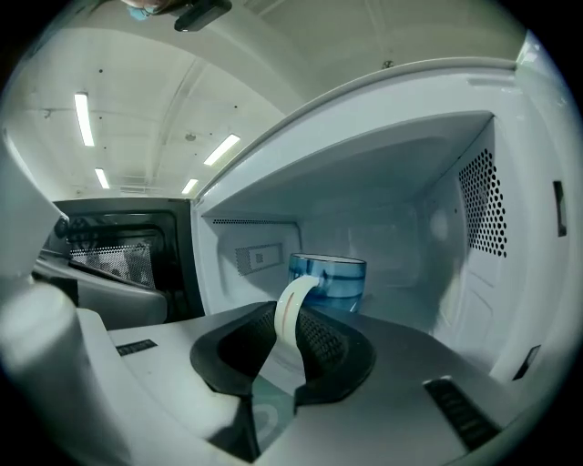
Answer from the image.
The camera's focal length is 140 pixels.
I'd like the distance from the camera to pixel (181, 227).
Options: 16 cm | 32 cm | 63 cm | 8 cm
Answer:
16 cm
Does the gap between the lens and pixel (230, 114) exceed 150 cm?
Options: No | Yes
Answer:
Yes
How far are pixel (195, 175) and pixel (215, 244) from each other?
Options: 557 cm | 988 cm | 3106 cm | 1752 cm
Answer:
557 cm
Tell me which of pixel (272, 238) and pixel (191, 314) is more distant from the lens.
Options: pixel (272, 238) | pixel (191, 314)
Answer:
pixel (272, 238)
